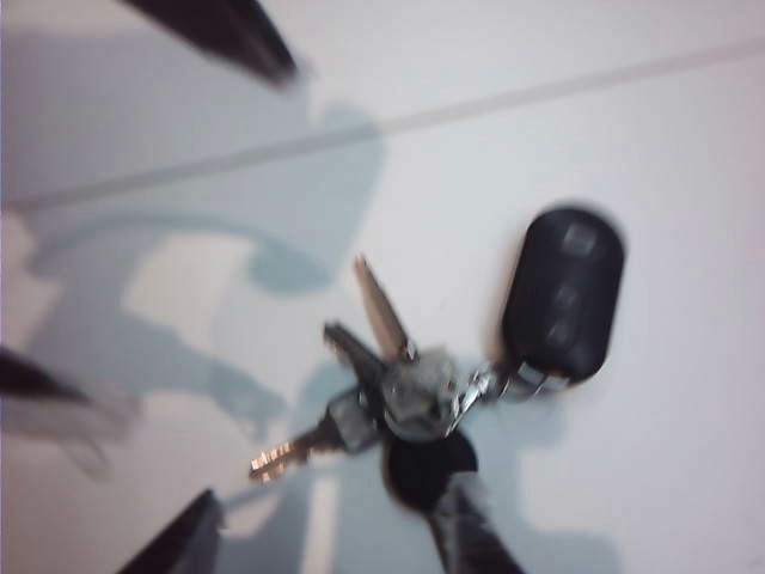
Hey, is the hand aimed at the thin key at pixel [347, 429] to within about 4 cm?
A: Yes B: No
B
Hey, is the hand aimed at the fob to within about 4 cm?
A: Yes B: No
B
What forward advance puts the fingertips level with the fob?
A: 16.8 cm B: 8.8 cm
B
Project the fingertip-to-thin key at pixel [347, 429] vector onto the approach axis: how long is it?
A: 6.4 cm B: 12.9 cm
A
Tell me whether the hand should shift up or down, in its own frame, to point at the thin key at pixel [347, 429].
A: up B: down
B
